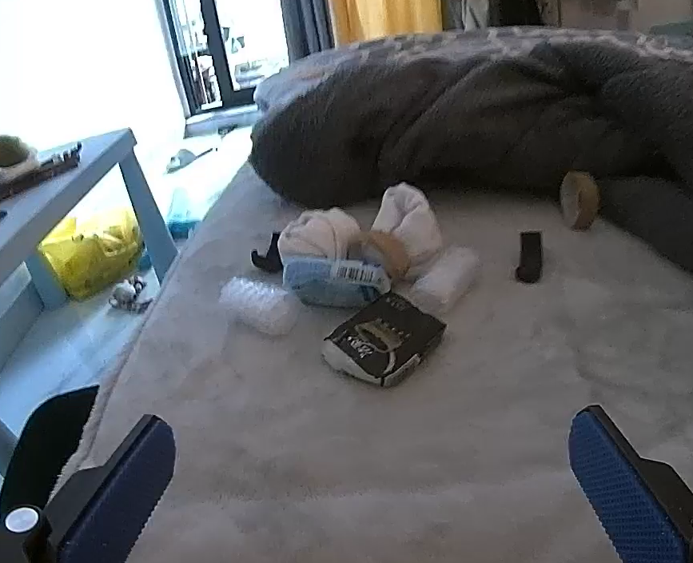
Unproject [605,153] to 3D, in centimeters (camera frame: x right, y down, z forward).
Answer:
(26.2, -12.9, 43.8)

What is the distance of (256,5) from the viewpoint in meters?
2.161

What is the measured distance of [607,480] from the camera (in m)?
0.086

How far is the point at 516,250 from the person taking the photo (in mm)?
431

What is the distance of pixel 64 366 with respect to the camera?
3.507 feet

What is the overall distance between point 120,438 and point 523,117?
1.515ft

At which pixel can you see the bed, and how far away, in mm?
(452, 453), 258 mm

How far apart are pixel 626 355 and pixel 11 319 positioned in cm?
143.4

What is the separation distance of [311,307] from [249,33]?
2.324 m

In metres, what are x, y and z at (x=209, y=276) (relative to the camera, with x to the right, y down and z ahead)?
(-0.128, -0.005, 0.449)

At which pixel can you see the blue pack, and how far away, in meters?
(337,282), 0.348 meters

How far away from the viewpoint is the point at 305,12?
1.840 meters

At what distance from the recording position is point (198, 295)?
1.399 feet

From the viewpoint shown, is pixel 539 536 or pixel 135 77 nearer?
pixel 539 536

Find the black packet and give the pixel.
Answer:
[384, 341]

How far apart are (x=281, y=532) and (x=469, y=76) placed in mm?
447

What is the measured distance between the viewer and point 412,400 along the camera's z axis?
0.294m

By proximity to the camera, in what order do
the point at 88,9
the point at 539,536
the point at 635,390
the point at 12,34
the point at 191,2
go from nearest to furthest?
1. the point at 539,536
2. the point at 635,390
3. the point at 12,34
4. the point at 88,9
5. the point at 191,2

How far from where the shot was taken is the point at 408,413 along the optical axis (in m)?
0.287

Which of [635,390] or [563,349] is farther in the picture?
[563,349]
